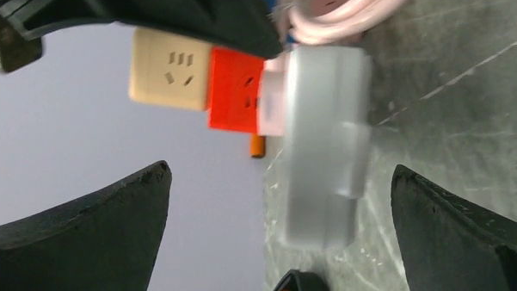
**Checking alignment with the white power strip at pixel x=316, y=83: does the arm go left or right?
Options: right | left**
right

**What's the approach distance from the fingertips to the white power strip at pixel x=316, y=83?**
0.6 inches.

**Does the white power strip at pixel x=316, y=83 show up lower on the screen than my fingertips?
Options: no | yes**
no

